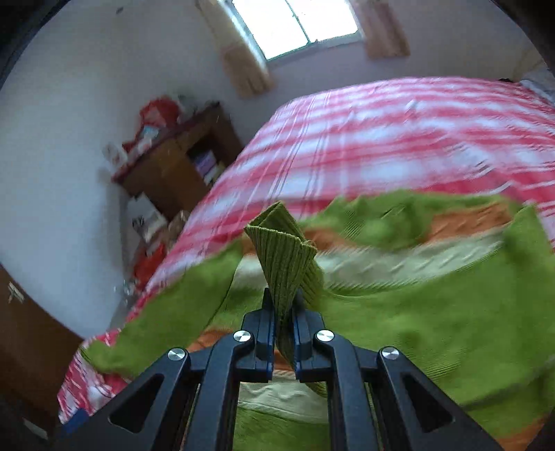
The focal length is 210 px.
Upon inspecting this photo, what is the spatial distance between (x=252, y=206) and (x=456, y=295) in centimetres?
34.0

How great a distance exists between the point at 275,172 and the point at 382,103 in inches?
19.73

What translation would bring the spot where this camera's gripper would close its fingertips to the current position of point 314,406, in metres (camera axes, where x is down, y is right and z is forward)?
(0.104, 0.028, 0.005)

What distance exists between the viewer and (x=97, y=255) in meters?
1.190

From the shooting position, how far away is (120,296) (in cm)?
132.4

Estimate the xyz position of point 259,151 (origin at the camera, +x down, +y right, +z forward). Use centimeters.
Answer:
(-26.0, -5.6, 60.4)

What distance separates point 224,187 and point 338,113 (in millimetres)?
464

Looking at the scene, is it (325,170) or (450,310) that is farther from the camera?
(325,170)

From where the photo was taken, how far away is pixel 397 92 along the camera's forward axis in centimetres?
61.6

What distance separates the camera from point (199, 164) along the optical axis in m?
1.638

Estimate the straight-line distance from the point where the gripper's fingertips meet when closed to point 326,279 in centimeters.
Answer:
9.5

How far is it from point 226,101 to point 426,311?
2308 mm

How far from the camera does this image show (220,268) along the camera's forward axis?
27.9cm

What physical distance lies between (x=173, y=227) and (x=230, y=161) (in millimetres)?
950

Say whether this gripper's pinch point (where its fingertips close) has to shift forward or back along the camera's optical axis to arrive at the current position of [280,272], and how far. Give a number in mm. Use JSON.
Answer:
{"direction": "back", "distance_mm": 27}

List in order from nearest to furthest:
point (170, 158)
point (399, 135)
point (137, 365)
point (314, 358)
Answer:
1. point (314, 358)
2. point (137, 365)
3. point (399, 135)
4. point (170, 158)

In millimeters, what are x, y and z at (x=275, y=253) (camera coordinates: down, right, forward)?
(7, -1, 101)

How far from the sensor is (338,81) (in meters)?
1.473

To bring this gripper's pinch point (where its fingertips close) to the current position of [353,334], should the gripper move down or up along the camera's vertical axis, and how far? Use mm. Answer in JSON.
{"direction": "down", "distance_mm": 50}

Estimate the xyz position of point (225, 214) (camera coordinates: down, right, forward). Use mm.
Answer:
(-46, -104, 409)

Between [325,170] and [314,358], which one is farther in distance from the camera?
[325,170]

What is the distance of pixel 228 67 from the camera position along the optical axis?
1451 mm

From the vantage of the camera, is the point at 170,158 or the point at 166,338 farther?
the point at 170,158

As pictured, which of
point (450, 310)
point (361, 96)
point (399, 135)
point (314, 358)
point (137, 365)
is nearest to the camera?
point (314, 358)

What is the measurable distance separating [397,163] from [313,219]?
19.0cm

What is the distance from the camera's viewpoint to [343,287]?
202 mm

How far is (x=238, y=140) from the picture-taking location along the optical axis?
2.079 m
